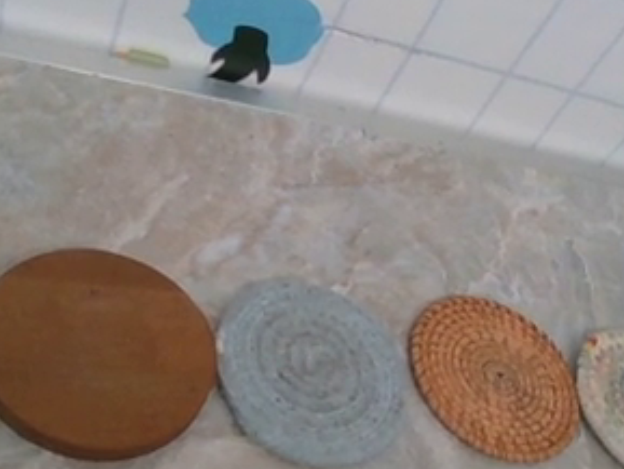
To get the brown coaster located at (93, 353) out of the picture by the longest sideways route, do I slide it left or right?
Right.
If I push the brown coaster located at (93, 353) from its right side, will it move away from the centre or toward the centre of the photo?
Away from the centre.
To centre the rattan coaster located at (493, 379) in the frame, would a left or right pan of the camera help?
Right.
